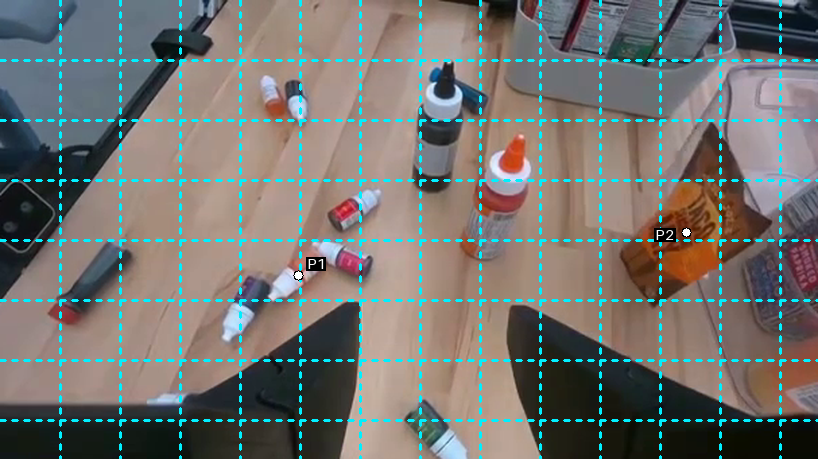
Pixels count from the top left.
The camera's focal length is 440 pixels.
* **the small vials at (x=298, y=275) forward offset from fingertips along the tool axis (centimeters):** 20
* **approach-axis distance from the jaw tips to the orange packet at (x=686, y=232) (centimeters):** 18
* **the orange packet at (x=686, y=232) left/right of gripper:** right
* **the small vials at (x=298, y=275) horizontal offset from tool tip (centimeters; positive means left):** 9
